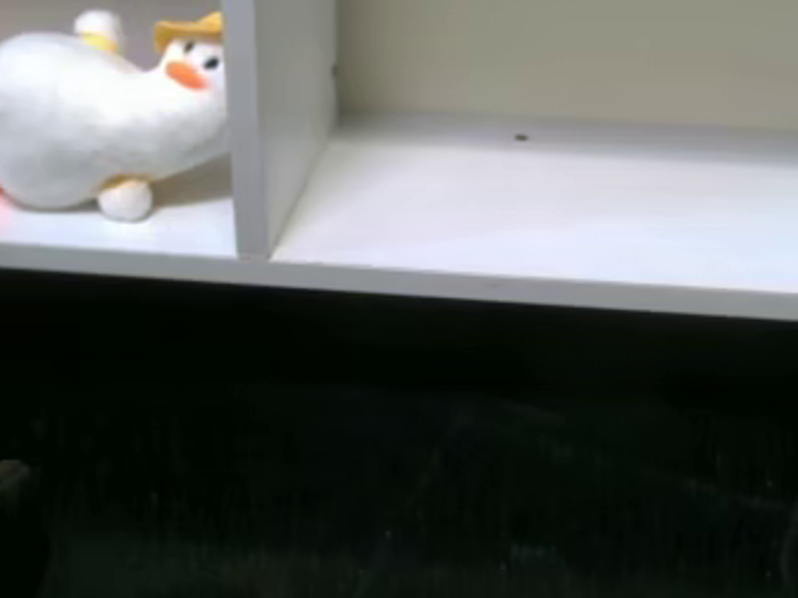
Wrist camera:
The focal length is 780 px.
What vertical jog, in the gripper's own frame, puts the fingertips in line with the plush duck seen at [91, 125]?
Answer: Down: 32 millimeters.
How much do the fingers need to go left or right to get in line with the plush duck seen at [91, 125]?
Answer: Left: 135 millimeters.
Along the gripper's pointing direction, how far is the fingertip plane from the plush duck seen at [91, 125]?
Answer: Roughly 220 millimeters.
